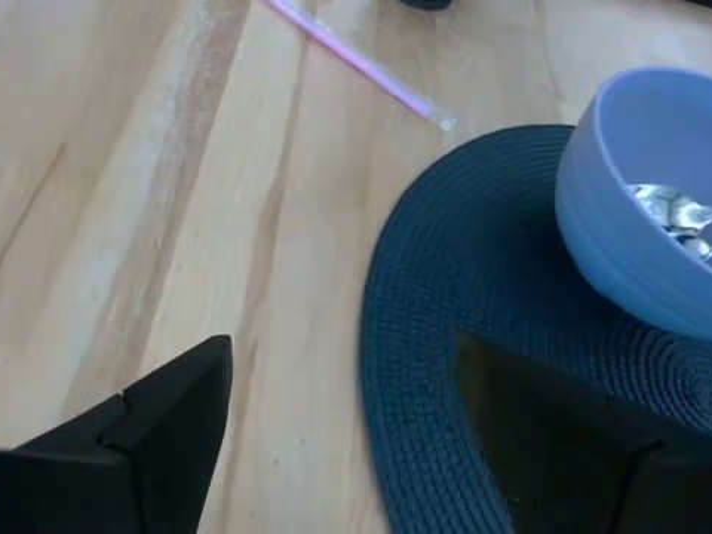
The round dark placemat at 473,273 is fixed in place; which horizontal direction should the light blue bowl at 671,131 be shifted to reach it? left
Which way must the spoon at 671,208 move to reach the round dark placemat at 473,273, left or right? left
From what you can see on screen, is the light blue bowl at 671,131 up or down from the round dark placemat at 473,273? up
